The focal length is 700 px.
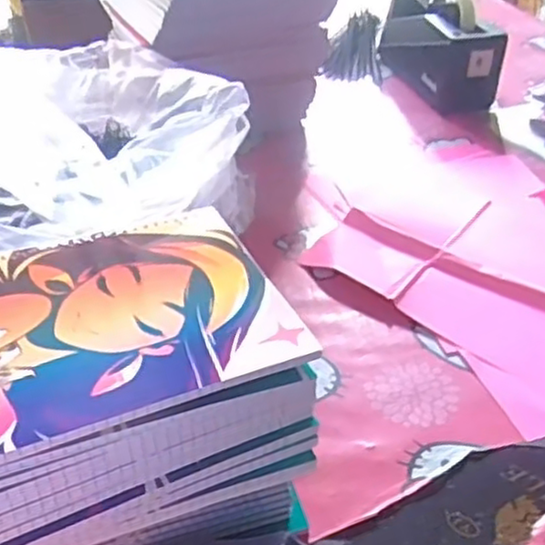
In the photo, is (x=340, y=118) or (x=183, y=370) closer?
(x=183, y=370)

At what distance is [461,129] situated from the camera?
2.804 feet

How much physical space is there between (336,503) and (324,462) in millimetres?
32

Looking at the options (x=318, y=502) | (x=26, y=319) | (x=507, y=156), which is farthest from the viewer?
(x=507, y=156)

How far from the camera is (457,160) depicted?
2.652 ft

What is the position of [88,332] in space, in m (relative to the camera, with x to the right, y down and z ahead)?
(-0.092, 0.031, 0.352)

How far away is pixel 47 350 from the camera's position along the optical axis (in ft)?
1.12

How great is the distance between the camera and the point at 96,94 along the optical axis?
26.88 inches

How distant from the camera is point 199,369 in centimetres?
33.2

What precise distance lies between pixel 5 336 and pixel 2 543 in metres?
0.10

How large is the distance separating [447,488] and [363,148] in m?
0.52

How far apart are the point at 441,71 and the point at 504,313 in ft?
1.40

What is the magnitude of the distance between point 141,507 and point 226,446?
0.05m

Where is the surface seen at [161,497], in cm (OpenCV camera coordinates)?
(-5.6, 11.3, 34.4)

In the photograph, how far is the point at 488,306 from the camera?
1.879 ft

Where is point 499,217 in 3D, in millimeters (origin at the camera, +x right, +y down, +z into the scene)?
(219, -52, 681)

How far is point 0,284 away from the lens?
1.255 feet

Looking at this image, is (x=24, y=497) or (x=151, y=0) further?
(x=151, y=0)

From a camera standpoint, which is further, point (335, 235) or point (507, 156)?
point (507, 156)

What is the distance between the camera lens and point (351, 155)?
85.8 cm

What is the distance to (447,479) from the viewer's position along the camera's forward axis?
440 millimetres

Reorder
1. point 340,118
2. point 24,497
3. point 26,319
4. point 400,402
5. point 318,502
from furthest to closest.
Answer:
point 340,118 → point 400,402 → point 318,502 → point 26,319 → point 24,497

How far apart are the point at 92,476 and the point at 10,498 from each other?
0.04m
